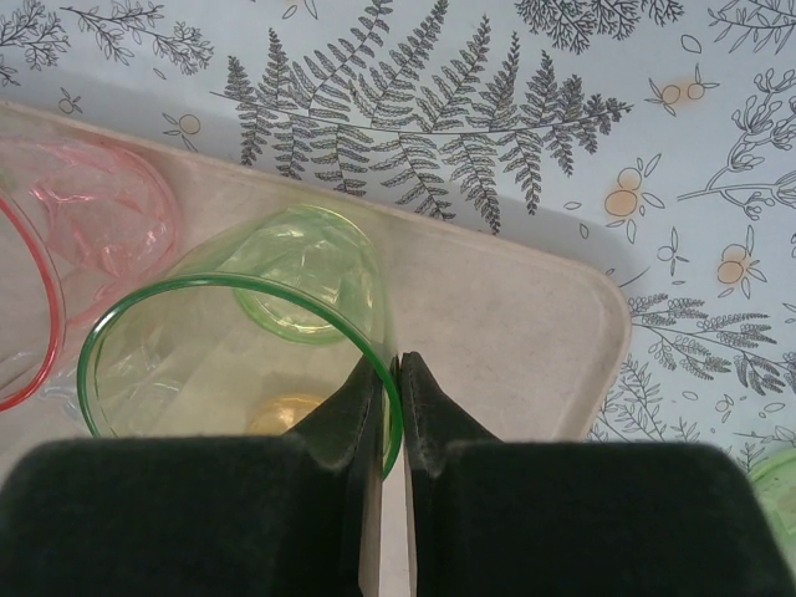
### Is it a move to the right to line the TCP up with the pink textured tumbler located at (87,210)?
No.

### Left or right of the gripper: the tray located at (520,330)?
Right.

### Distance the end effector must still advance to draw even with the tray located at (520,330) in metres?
0.049 m.

